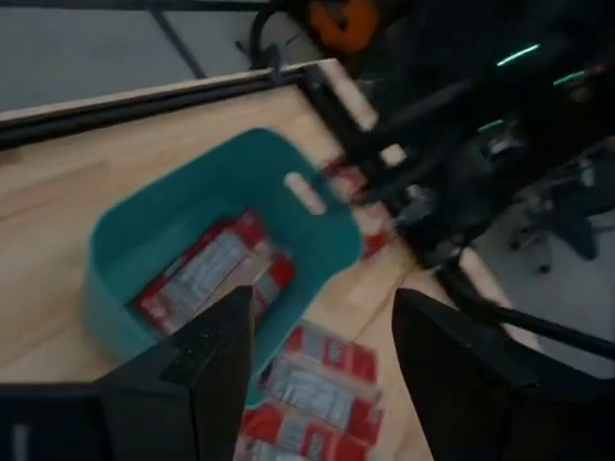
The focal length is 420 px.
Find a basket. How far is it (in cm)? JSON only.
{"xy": [228, 183], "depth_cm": 50.5}
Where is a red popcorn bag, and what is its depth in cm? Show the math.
Location: (336, 401)
Opposite edges: (316, 417), (335, 376)
Size in the image = √((335 − 316)² + (417 − 376)²) = 45 px
Actual size ≈ 5.0 cm
Depth = focal length × actual size ÷ size in the image = 420 × 5.0 ÷ 45 = 46.7 cm
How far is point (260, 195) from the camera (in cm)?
50.8
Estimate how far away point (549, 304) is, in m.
3.248
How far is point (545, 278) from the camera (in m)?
3.454
